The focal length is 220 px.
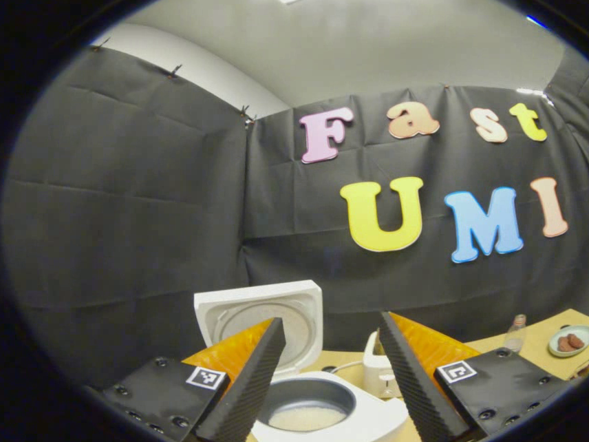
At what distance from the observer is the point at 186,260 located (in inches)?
32.18

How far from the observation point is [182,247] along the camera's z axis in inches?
32.20

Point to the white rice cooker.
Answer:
(336,429)

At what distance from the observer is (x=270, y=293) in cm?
37.4

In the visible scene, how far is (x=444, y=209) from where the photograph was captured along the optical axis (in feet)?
2.339

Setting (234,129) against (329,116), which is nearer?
(329,116)

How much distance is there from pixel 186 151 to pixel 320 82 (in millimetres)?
2349

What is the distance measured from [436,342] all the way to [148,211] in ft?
2.941

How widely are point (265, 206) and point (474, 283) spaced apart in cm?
103.2

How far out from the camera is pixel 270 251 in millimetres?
1027

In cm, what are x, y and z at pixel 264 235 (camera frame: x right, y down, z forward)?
(-14.7, 8.1, 106.3)

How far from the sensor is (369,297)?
78.9cm

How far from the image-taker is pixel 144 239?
67.2cm

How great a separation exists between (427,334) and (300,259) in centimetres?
85.9

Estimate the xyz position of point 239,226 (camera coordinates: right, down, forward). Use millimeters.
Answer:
(-294, 30, 1134)

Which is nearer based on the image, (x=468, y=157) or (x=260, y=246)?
(x=468, y=157)

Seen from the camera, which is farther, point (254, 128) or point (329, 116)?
point (254, 128)

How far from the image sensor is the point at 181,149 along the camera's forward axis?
2.860 feet
